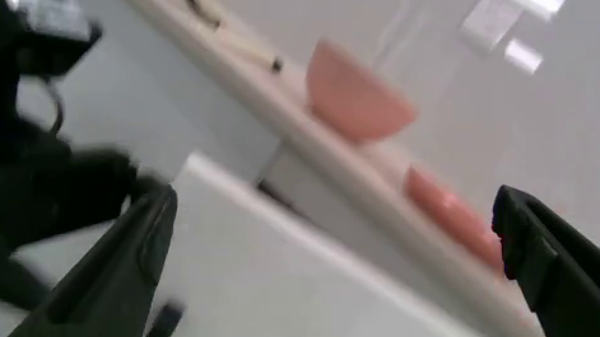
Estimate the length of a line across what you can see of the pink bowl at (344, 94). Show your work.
Real size ≈ 12.7 cm
Endpoints: (309, 66), (394, 133)
Size in pixels = √((394 - 309)² + (133 - 66)²) = 108 px
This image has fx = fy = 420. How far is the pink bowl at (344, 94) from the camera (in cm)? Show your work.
Depth = focal length · real size / size in pixels = 420 · 12.7 / 108 = 49.4 cm
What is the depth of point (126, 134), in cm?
49.4
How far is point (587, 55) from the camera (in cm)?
80.0
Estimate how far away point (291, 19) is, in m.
1.032
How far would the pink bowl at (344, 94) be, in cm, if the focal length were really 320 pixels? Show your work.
Depth = focal length · real size / size in pixels = 320 · 12.7 / 108 = 37.6 cm
